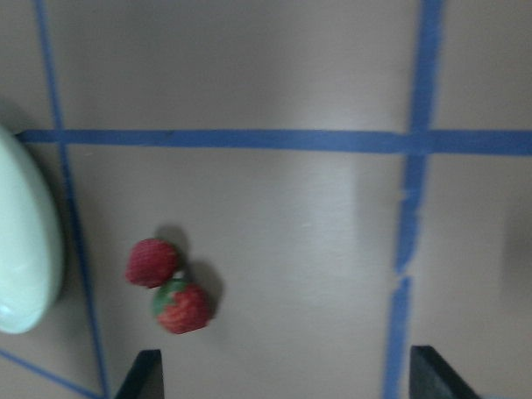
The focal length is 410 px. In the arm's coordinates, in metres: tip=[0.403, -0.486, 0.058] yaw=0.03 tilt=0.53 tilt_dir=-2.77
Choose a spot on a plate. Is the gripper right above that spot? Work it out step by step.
Plate: pixel (17, 240)
Where the gripper would land: (336, 290)
Gap right in the image: about -0.276 m
Gap up in the image: about -0.012 m, after correcting for the viewing angle (in raw pixels, the point is above the landing spot)
Image right, in the arm's axes = (cos(yaw), sin(yaw)) = (cos(0.03), sin(0.03)) = (1.000, 0.030)
Image up, in the arm's axes = (-sin(yaw), cos(yaw)) = (-0.030, 1.000)
Move = gap right * image right + gap up * image up = -0.276 * (1.000, 0.030) + (-0.012) * (-0.030, 1.000) = (-0.276, -0.020) m
New position = tip + move = (0.403, -0.486) + (-0.276, -0.020) = (0.127, -0.506) m
Distance to move = sqrt((-0.276)^2 + (-0.020)^2) = 0.277 m
Lined up (within 0.02 m)? 0.277 >= 0.02, so no
